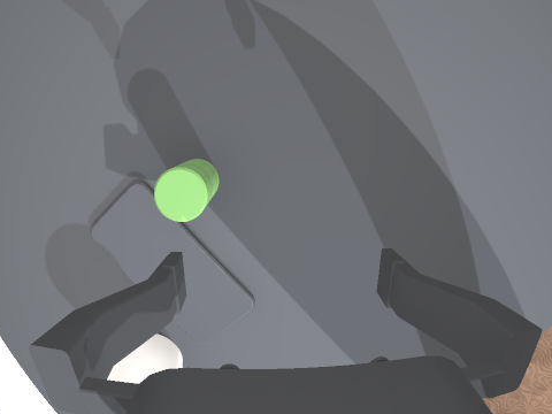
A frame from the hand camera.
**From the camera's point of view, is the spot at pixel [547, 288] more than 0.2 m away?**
Yes.

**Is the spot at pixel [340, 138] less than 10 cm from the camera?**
No.

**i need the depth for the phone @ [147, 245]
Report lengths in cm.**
Estimated at 26.1 cm.

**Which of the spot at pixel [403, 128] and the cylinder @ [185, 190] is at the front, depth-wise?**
Closer: the cylinder @ [185, 190]

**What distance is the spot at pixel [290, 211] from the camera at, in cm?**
That's 26.9 cm.

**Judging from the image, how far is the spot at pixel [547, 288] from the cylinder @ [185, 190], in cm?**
I'd say 38.8 cm.

